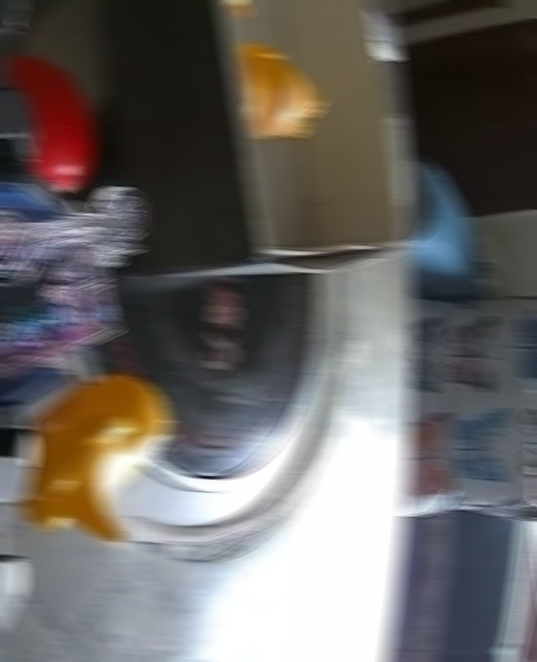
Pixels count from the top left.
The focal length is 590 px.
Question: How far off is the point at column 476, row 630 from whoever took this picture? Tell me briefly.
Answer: Roughly 162.8 centimetres.

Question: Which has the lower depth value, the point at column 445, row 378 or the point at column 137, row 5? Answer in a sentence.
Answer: It looks like the point at column 137, row 5 is nearer.

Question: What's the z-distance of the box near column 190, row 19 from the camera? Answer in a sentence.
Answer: The box near column 190, row 19 sits about 21.4 centimetres away.

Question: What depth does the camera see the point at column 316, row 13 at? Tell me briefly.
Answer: About 37.7 centimetres.

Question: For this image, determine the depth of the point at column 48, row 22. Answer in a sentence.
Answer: I'd estimate 21.4 centimetres.

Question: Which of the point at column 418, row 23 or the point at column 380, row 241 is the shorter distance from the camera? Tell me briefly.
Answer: Should be the point at column 380, row 241.

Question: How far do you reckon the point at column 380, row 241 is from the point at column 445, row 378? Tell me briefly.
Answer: Straight line: 129.4 centimetres.

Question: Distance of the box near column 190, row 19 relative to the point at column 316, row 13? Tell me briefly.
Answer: Around 20.3 centimetres.

